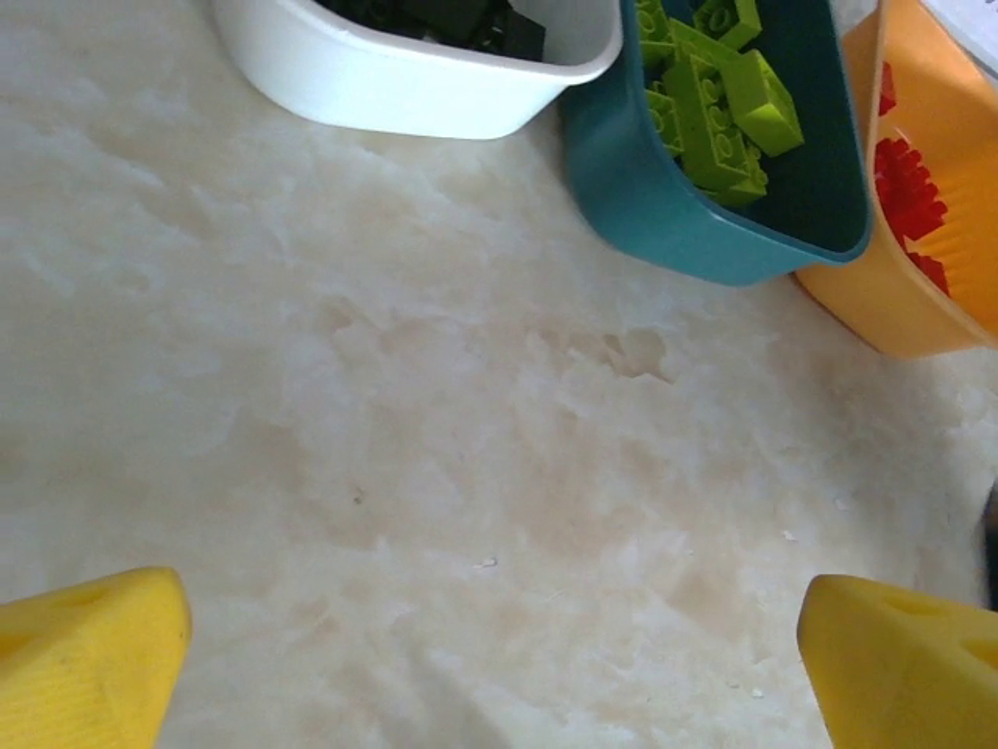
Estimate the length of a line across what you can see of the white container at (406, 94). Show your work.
Physical size ~ 14.0 cm
Edge pixels: (239, 69), (607, 69)
Size in pixels = 607 - 239 = 368 px
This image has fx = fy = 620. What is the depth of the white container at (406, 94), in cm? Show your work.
Distance from the camera = focal length * physical size / size in pixels = 620 * 14.0 / 368 = 23.6 cm
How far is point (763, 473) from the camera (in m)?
0.323
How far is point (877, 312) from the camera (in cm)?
36.4
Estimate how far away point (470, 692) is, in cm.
21.9
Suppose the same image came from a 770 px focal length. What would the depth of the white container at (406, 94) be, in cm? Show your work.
Distance from the camera = focal length * physical size / size in pixels = 770 * 14.0 / 368 = 29.3 cm
